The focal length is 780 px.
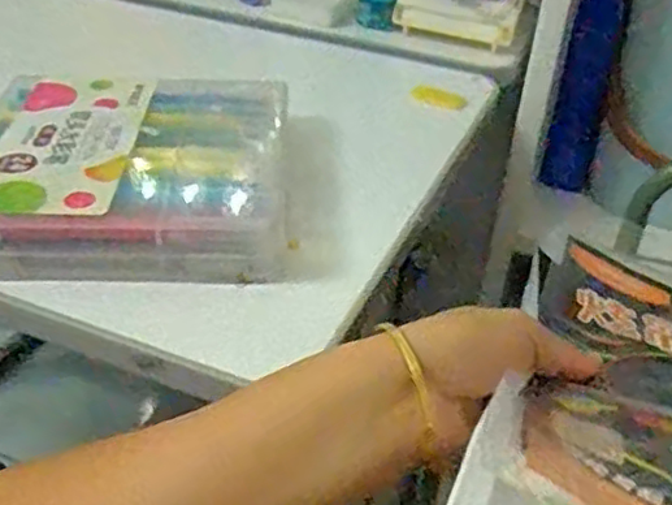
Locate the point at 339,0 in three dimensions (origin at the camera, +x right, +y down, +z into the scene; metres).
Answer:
(0.003, -0.227, 0.707)

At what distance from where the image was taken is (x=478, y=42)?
2.192ft

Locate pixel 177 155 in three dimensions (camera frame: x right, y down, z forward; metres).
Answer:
(-0.091, -0.055, 0.448)

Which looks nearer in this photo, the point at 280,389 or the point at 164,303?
the point at 280,389

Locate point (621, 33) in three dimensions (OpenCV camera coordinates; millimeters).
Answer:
(224, -171, 615)

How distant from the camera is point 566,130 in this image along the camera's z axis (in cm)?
66.6

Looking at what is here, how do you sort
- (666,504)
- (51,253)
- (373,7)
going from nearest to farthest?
(666,504)
(51,253)
(373,7)

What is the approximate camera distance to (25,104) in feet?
1.589

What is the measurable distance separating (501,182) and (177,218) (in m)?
0.315

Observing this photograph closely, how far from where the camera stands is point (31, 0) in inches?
32.48

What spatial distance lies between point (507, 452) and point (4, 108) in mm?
370

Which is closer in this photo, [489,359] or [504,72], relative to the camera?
[489,359]

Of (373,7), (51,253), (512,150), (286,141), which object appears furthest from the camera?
(373,7)

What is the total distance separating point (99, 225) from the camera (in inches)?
15.08

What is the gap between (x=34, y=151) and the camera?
0.435 meters

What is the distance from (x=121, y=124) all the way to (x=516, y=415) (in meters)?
0.291

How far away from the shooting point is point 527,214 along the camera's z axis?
627 mm

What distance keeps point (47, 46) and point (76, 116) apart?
1.504 feet

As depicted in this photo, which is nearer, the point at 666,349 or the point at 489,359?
the point at 489,359

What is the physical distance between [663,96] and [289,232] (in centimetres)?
35.9

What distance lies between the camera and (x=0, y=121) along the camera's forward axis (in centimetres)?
46.8

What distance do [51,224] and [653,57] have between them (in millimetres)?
470

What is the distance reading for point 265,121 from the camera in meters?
0.489
